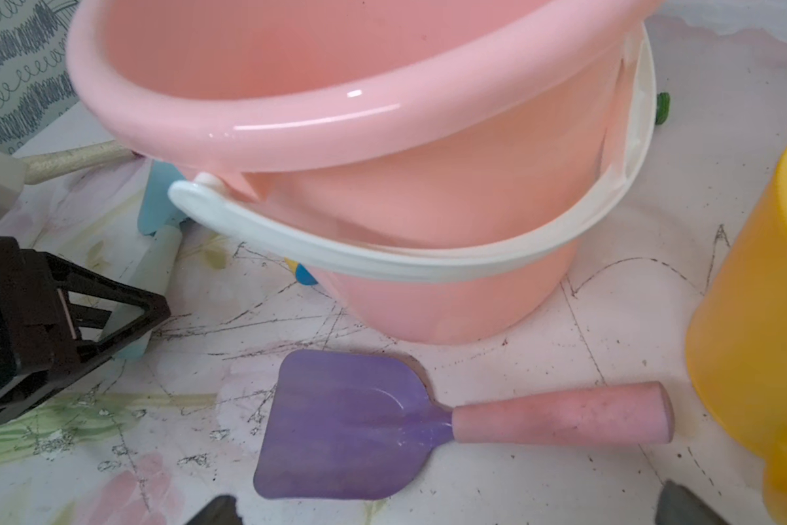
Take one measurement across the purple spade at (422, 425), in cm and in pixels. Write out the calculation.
Actual size: about 20.0 cm
Edge pixels: (267, 424), (671, 428)
Apparent size = sqrt((671 - 267)^2 + (428 - 424)^2) = 404 px
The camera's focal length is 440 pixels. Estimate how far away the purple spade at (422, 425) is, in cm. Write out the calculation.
Depth = focal length * actual size / apparent size = 440 * 20.0 / 404 = 21.8 cm
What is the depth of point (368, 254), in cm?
12.0
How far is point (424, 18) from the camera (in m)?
0.266
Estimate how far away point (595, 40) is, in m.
0.100
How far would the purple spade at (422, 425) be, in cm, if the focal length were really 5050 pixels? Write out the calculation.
Depth = focal length * actual size / apparent size = 5050 * 20.0 / 404 = 250.0 cm
